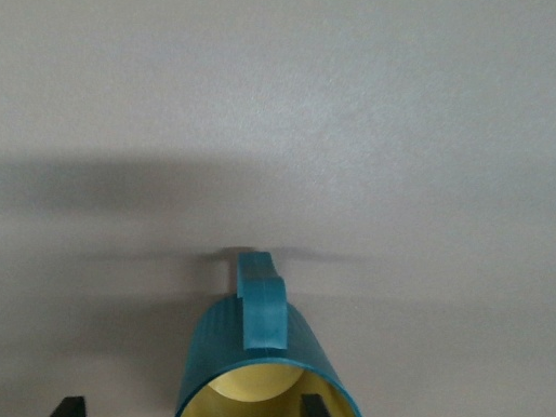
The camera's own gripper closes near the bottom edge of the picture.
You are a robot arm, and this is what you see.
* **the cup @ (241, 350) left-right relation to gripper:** Right
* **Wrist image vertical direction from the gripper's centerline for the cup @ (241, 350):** Up
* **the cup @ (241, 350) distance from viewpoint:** 17.2 centimetres
